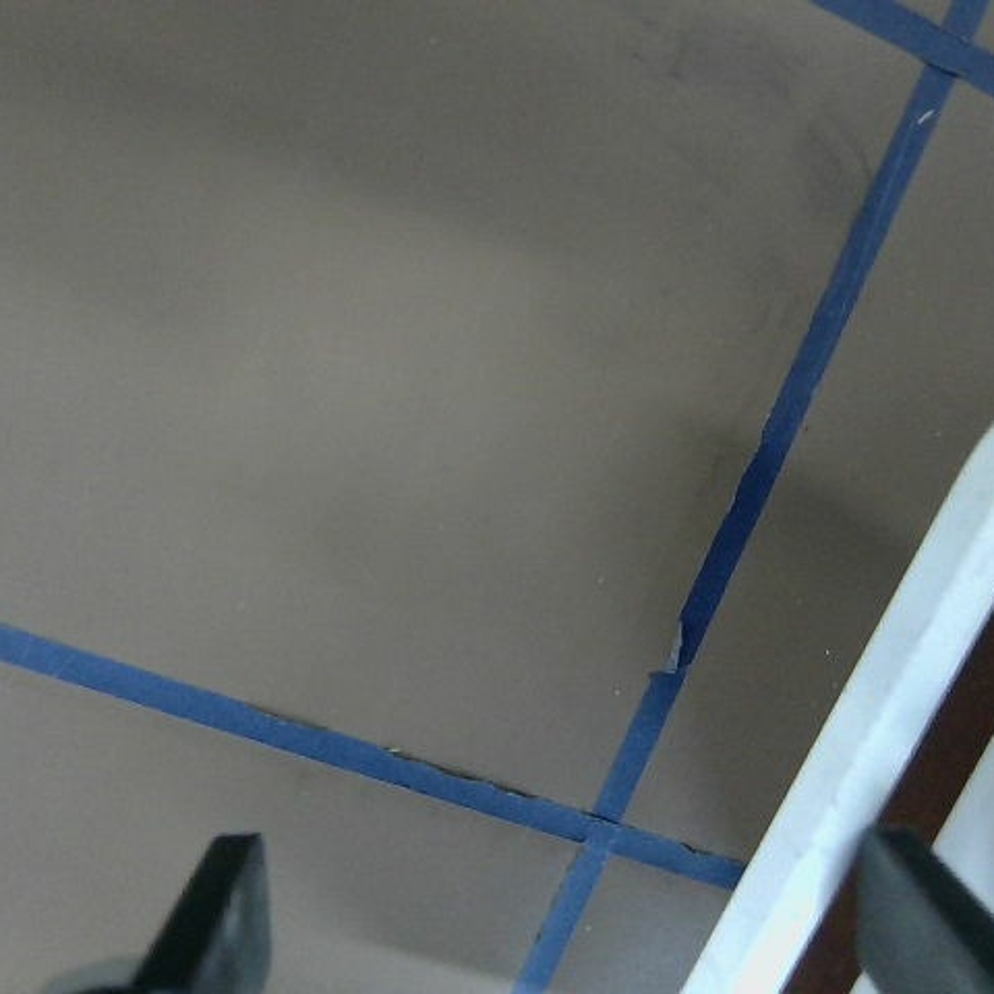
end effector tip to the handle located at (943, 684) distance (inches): 2.6
